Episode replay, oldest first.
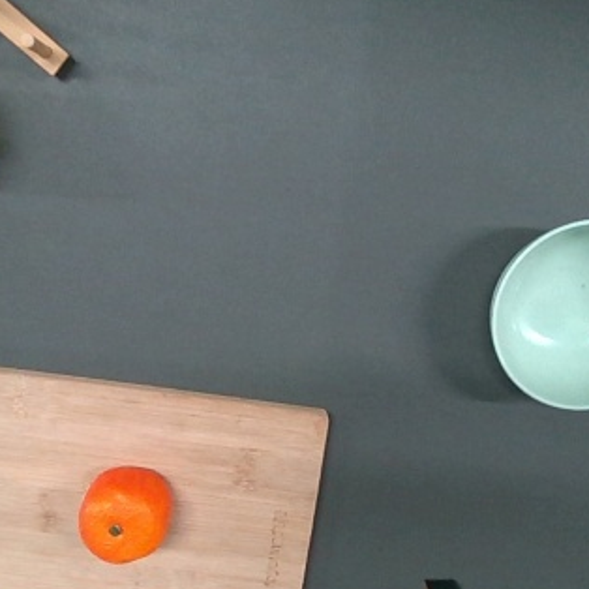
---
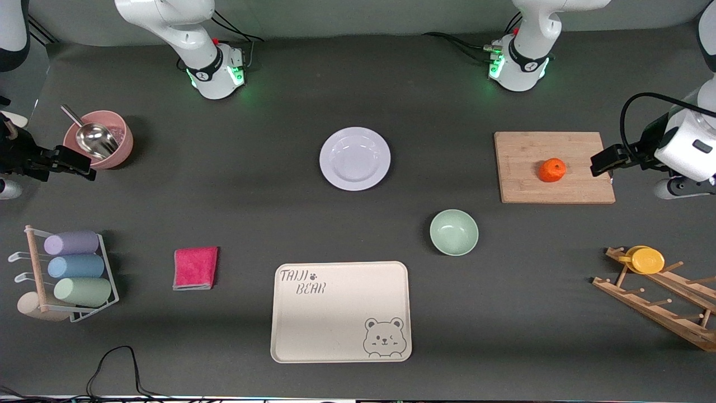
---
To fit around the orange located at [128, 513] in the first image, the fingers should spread 6.8cm.
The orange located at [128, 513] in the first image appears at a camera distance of 52.8cm.
